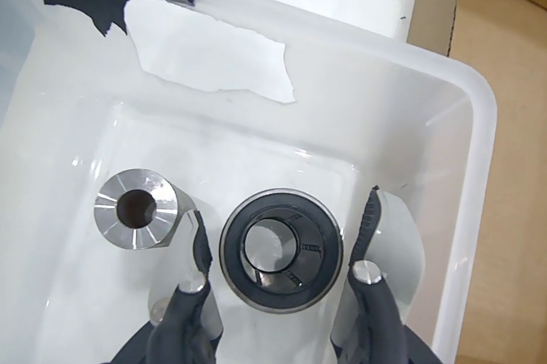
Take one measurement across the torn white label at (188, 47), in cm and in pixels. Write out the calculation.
Real span ≈ 7.2 cm
Edges: (126, 28), (289, 78)
Span in pixels = sqrt((289 - 126)^2 + (78 - 28)^2) = 170 px
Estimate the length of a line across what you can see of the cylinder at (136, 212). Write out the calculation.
Real span ≈ 3.8 cm
Edges: (115, 245), (162, 176)
Span in pixels = sqrt((162 - 115)^2 + (245 - 176)^2) = 83 px
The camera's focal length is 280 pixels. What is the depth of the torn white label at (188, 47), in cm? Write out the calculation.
Depth = focal length * real span / span in pixels = 280 * 7.2 / 170 = 11.9 cm
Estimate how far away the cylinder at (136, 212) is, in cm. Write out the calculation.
Depth = focal length * real span / span in pixels = 280 * 3.8 / 83 = 12.8 cm
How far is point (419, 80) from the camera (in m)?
0.11
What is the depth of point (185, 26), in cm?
10.8
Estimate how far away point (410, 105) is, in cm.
12.2
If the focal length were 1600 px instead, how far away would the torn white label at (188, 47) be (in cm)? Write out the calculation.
Depth = focal length * real span / span in pixels = 1600 * 7.2 / 170 = 67.8 cm
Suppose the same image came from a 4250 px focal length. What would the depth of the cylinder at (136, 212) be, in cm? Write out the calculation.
Depth = focal length * real span / span in pixels = 4250 * 3.8 / 83 = 194.6 cm
